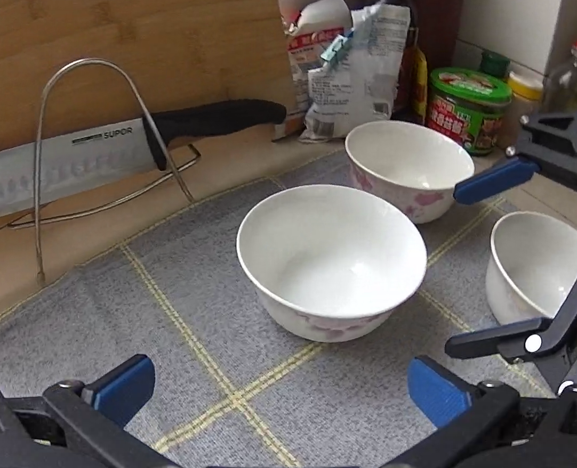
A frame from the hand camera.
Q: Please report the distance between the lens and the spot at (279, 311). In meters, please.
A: 0.20m
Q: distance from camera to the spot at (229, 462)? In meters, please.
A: 0.18m
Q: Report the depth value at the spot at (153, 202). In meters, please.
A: 0.33m
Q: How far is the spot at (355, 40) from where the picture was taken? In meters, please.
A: 0.37m
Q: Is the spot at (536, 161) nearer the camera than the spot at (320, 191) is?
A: Yep
